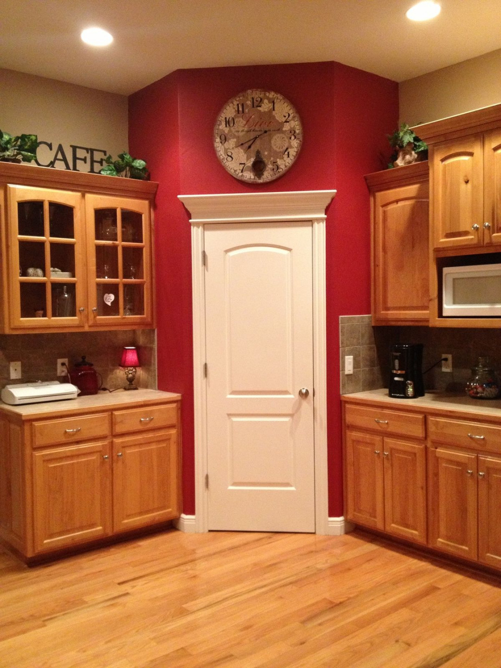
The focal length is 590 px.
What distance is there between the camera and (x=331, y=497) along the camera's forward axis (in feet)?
12.2

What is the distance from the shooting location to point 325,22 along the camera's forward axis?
3.12 metres

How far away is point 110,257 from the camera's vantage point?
3793 mm

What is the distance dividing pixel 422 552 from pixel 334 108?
2.68 m

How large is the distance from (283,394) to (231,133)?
5.45 feet

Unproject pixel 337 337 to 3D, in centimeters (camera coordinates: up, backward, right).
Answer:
(-2, -369, 54)

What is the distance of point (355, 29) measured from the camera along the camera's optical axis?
3213mm

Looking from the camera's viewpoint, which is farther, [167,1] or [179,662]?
[167,1]

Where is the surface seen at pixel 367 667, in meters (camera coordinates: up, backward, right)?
(-1.32, -2.34, 0.46)

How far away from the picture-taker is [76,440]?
340 centimetres

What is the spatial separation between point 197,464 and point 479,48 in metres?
3.03

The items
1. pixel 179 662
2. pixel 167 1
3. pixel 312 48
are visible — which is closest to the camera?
pixel 179 662

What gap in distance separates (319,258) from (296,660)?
219 centimetres

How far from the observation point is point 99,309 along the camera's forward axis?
12.4 feet

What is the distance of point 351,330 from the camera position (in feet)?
12.3

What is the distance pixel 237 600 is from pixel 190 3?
2.94 meters

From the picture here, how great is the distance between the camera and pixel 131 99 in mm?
4168

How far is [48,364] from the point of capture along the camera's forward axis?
3846mm

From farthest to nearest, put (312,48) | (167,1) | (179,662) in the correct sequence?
(312,48), (167,1), (179,662)

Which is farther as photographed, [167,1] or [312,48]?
[312,48]

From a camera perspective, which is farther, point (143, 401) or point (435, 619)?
point (143, 401)

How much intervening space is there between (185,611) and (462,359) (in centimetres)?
217

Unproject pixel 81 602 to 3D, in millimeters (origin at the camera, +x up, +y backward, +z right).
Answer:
(-1315, -2902, -828)
